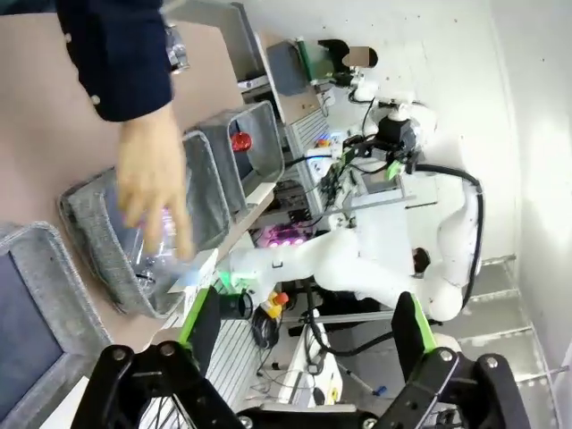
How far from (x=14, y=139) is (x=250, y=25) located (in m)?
3.152

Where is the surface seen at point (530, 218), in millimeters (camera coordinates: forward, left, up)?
(2549, -2401, 7)

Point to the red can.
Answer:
[240,141]

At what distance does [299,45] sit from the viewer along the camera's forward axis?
1.774 m

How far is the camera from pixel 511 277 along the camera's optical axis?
3.040 m

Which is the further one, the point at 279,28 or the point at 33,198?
the point at 279,28

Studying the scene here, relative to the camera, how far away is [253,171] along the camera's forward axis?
96.1 cm

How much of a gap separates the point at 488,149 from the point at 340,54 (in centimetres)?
176.7

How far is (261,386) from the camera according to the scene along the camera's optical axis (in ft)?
3.378

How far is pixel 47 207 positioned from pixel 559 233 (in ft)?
9.913

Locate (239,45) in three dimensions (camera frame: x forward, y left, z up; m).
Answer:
(2.791, 0.449, 1.673)

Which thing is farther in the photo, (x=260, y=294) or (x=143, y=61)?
(x=260, y=294)

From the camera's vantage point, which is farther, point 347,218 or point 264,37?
point 347,218

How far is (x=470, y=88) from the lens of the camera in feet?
8.418

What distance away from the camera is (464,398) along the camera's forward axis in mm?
85

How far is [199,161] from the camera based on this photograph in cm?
60.6

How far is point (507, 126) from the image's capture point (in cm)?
259.2

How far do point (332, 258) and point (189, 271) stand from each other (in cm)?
44.3
